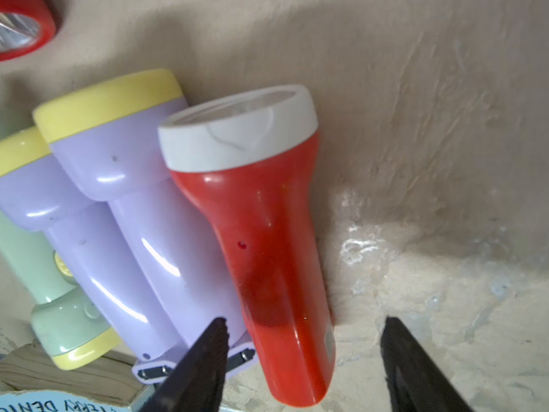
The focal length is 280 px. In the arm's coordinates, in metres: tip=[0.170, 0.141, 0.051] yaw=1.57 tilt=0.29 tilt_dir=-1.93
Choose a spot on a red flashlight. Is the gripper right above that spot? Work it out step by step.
Red flashlight: at (239, 144)
Going straight down, the gripper lands at: (316, 315)
Offset right in the picture ~ -0.016 m
Offset up in the picture ~ 0.063 m
Picture right, in the arm's axes = (cos(yaw), sin(yaw)) = (cos(1.57), sin(1.57)) = (0.001, 1.000)
Picture up, in the arm's axes = (-sin(yaw), cos(yaw)) = (-1.000, 0.001)
Move = offset right * picture right + offset up * picture up = -0.016 * (0.001, 1.000) + 0.063 * (-1.000, 0.001) = (-0.063, -0.016) m
Target = tip + move = (0.170, 0.141) + (-0.063, -0.016) = (0.107, 0.125) m
Length of the move = sqrt((-0.063)**2 + (-0.016)**2) = 0.065 m
Lined up (within 0.02 m)? 0.065 >= 0.02, so no
